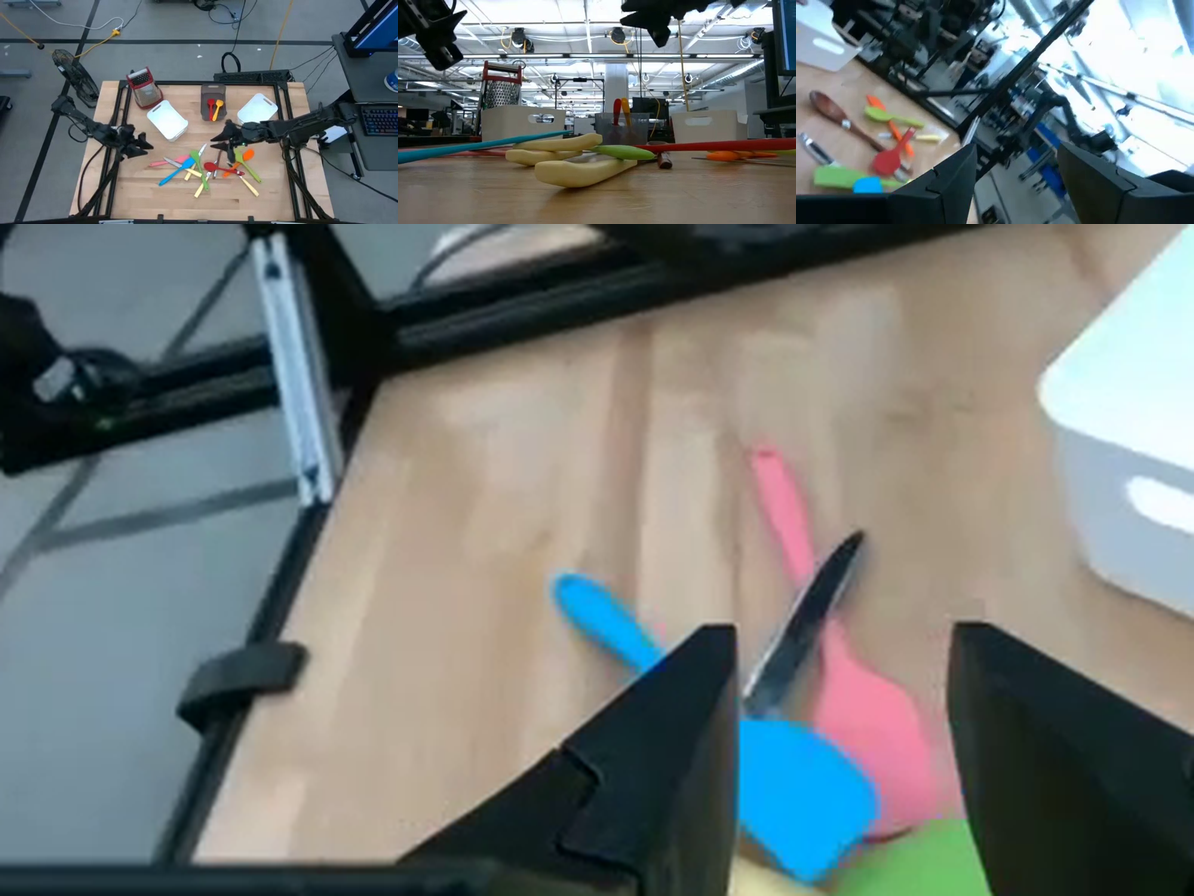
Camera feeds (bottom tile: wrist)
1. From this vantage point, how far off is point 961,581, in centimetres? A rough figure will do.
37 cm
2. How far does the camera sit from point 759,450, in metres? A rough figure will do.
0.47 m
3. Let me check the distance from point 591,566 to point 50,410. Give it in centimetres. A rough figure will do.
44 cm
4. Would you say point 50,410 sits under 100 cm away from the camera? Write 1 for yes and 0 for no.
1
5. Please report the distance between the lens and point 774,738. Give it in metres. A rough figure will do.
0.33 m
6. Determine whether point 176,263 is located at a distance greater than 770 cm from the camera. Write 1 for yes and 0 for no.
0
